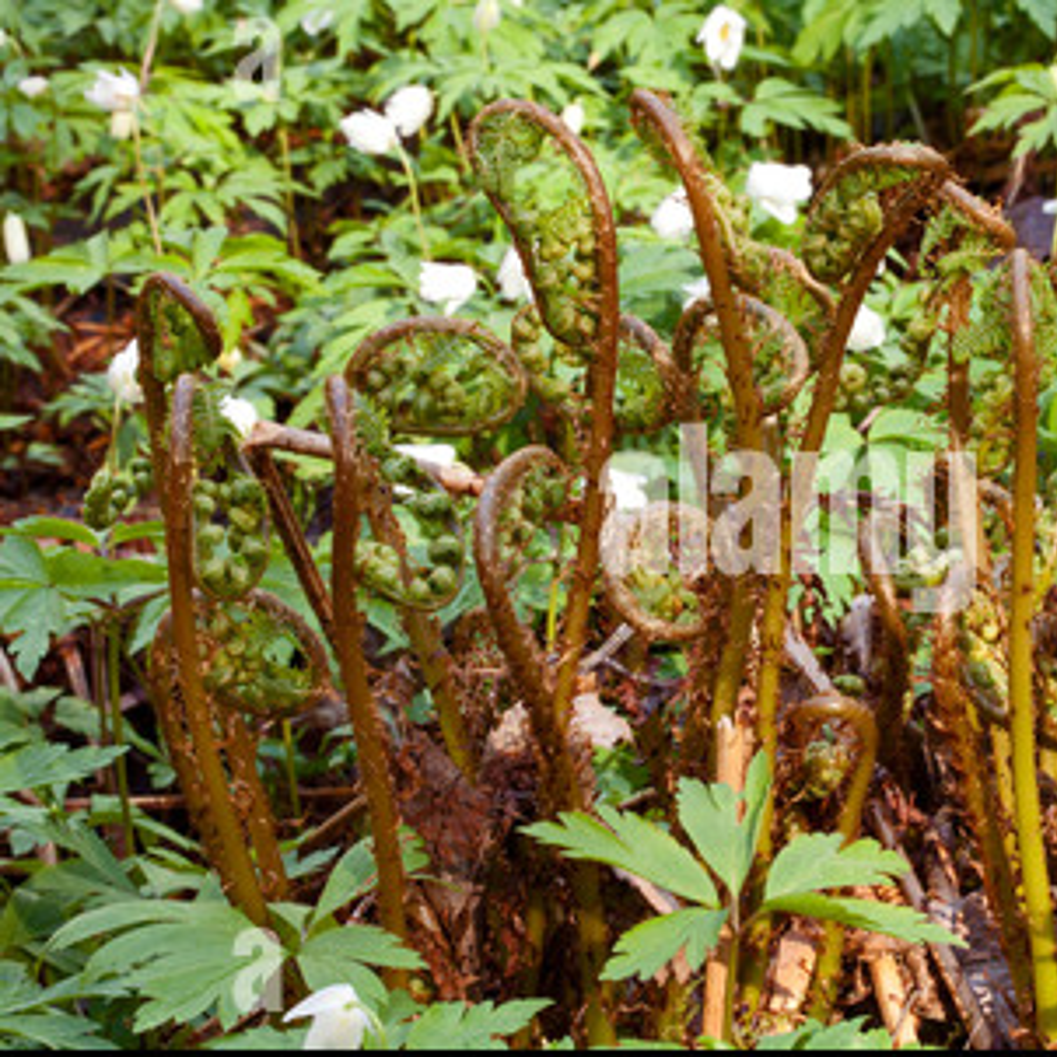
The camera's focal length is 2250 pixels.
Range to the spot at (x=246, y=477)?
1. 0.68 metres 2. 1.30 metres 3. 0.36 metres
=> 1
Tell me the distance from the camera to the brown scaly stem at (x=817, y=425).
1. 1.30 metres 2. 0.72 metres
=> 2
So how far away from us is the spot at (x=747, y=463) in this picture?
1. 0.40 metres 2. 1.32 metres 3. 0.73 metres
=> 3
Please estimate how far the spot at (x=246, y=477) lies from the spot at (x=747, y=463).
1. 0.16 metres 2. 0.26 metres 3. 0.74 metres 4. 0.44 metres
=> 1
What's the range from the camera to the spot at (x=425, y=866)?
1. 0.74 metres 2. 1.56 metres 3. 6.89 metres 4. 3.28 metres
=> 1
